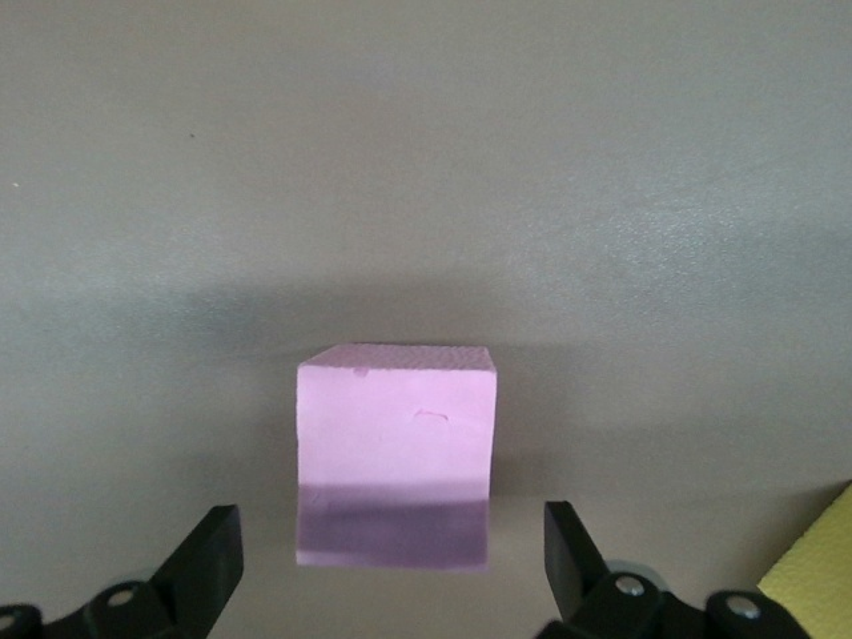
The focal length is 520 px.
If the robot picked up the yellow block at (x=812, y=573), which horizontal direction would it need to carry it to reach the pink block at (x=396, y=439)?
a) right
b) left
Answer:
b) left
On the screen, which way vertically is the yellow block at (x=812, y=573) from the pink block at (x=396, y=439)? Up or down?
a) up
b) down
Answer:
b) down
